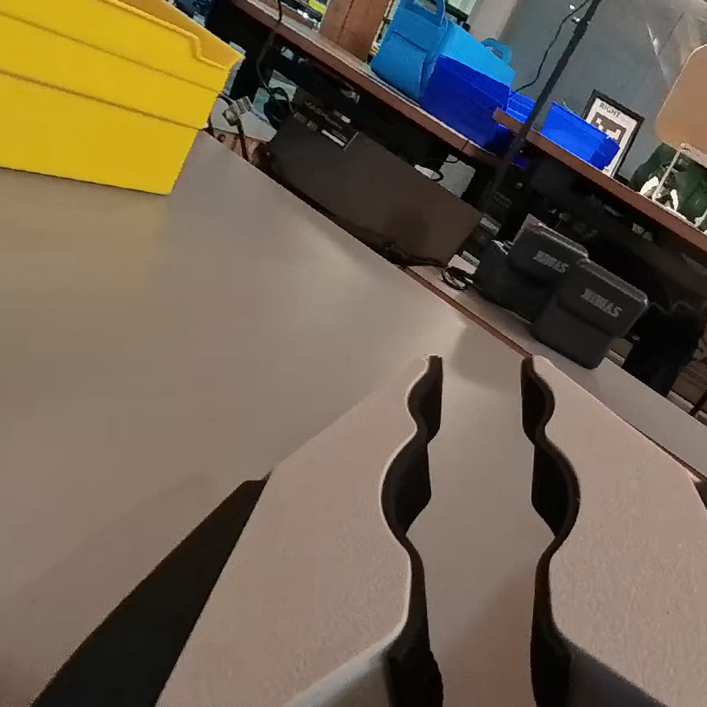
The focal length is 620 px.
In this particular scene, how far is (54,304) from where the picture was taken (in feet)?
0.967

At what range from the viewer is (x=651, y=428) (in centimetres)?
49.8

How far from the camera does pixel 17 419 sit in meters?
0.225

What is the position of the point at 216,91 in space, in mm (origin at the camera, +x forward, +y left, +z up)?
(428, 76, 157)

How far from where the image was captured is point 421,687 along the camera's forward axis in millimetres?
183

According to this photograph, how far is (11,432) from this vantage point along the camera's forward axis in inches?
8.62

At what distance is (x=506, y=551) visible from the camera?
262 mm

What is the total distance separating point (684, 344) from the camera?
194.5 cm

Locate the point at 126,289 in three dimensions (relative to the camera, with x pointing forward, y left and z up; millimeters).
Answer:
(330, 101, 27)

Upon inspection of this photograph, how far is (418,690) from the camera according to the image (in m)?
0.182

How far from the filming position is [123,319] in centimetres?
30.6

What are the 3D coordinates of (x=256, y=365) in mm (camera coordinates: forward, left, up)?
(318, 42, -8)
